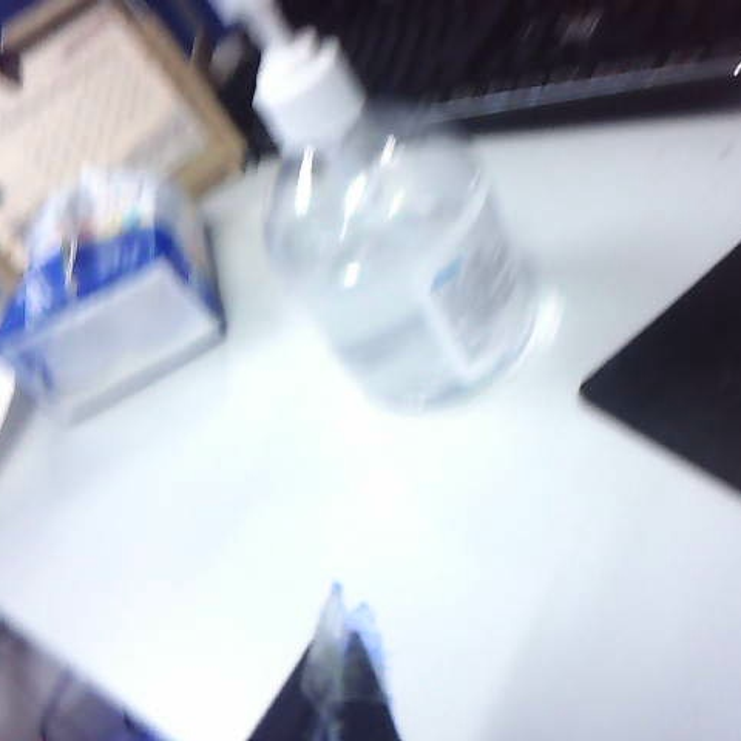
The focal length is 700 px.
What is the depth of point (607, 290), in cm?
28.0
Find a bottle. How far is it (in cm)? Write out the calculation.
Location: (385, 235)
Endpoints: (268, 245), (461, 140)
Apparent size = √((461 − 268)² + (245 − 140)²) = 220 px
Real size ≈ 7.6 cm
Depth = focal length × real size / apparent size = 700 × 7.6 / 220 = 24.2 cm
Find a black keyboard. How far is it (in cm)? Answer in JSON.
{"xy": [480, 60], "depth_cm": 39.9}
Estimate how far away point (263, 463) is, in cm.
29.2
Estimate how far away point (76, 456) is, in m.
0.354
